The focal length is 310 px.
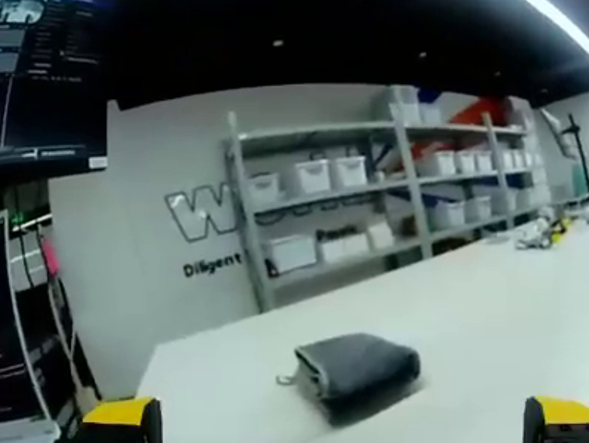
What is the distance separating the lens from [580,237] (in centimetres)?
95.1

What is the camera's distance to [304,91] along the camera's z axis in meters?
3.945

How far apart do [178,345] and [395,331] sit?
72.9 centimetres

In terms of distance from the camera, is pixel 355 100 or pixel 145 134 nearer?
pixel 145 134

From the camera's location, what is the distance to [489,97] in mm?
4642

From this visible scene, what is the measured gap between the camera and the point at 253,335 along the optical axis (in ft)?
2.958

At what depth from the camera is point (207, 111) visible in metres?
3.522

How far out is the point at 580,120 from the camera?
12.290ft

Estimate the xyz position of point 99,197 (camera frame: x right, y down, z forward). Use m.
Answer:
(-2.149, -0.329, 2.978)

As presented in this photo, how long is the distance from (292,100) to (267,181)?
1613 millimetres

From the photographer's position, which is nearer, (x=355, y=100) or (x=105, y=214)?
(x=105, y=214)

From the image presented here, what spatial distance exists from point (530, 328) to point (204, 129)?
3.636 m

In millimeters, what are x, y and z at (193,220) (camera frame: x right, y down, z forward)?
(-1111, -38, 3323)

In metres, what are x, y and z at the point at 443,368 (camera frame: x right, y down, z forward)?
(0.243, 0.239, 0.434)

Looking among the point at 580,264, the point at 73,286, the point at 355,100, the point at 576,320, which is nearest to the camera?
the point at 576,320

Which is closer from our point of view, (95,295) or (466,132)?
(95,295)

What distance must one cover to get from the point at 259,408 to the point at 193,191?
3163 millimetres

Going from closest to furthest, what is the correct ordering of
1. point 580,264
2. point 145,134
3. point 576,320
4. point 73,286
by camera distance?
point 576,320 → point 580,264 → point 73,286 → point 145,134

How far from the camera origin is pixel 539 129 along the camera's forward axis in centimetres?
457.2

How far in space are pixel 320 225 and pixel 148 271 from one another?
198.9 cm

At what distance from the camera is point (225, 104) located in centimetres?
360.5

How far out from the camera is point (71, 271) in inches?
107.61

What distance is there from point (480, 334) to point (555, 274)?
0.418 m
